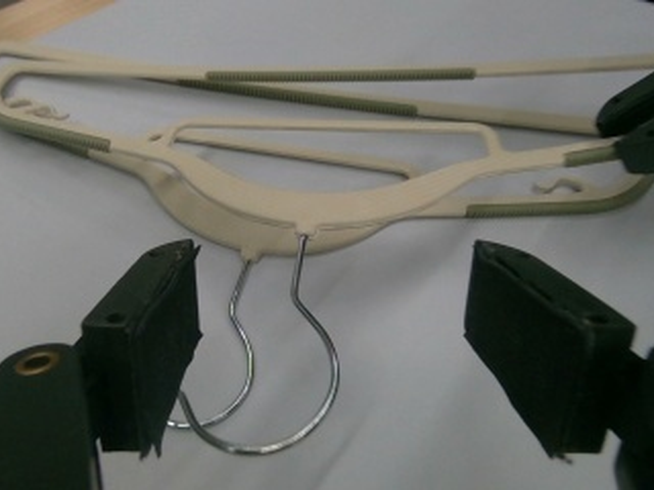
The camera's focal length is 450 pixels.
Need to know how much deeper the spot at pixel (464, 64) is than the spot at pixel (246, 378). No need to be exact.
137 millimeters
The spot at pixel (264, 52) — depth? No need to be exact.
299 millimeters
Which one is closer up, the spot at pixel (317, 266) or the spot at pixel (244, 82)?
the spot at pixel (317, 266)
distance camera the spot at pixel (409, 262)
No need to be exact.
212 millimeters
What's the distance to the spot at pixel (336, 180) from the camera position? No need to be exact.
238 millimeters
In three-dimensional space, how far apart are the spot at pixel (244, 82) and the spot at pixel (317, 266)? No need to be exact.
138 millimeters
